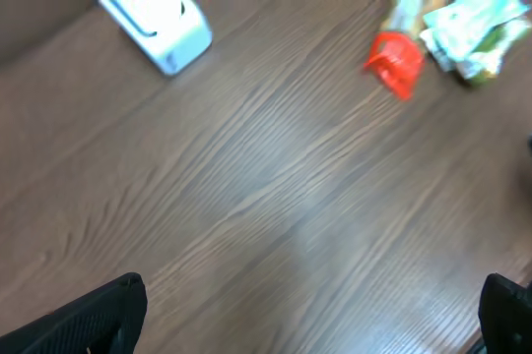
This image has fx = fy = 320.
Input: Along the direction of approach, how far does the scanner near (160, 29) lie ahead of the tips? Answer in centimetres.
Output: 38.6
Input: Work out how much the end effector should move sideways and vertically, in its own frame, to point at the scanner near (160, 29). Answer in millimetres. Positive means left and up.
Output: [193, 65]
